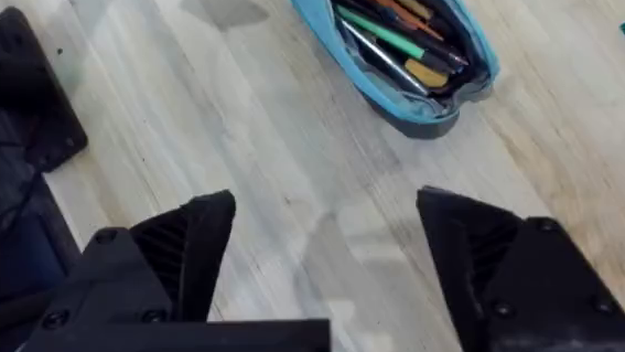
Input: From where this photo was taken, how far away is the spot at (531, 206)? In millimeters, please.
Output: 375 millimeters
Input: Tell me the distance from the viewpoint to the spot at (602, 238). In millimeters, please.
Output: 361 millimeters
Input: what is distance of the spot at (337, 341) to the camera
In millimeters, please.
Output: 406 millimeters
